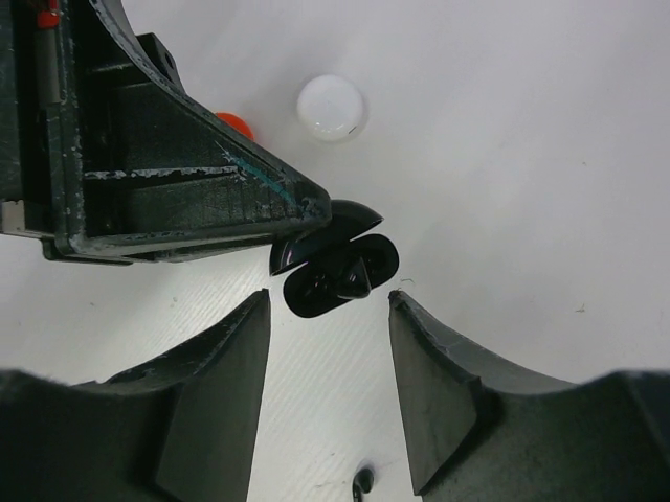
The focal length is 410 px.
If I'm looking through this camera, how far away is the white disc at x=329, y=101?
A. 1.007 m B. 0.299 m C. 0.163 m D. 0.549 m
B. 0.299 m
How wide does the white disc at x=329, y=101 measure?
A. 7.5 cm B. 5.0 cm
B. 5.0 cm
